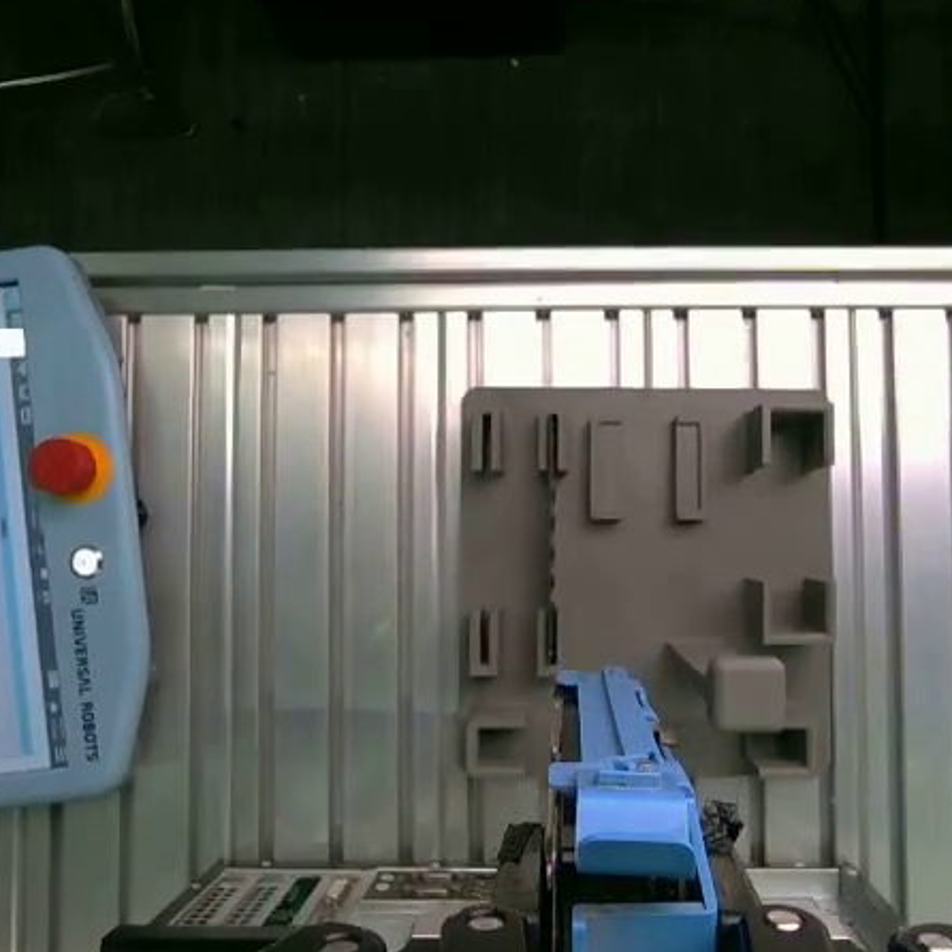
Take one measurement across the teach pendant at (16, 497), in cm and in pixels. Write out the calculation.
Real size ≈ 29.2 cm
Edges: (16, 250), (16, 803)
Apparent size = 803 - 250 = 553 px
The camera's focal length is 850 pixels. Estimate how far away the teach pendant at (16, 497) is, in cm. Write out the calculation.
Distance = focal length × real size / apparent size = 850 × 29.2 / 553 = 44.9 cm
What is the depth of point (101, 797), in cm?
44.1
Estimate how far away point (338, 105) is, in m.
1.323
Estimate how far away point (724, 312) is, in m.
0.487
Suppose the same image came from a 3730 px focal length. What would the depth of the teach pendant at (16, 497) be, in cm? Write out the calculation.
Distance = focal length × real size / apparent size = 3730 × 29.2 / 553 = 197.0 cm
